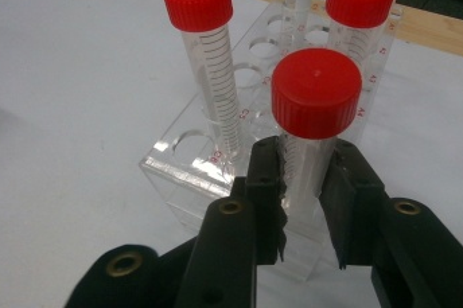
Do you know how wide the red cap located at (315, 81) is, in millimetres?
Approximately 15 mm.

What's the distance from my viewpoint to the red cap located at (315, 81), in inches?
Approximately 2.1 in.

